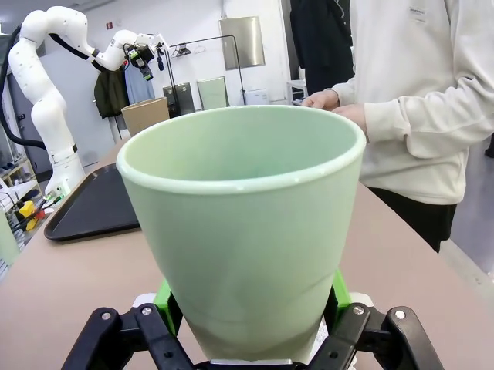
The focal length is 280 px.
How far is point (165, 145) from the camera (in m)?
0.107
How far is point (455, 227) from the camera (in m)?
1.600
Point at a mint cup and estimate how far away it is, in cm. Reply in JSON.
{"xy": [241, 190], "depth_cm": 5.7}
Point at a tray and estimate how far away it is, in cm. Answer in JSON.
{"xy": [98, 208], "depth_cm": 47.0}
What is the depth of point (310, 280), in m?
0.079
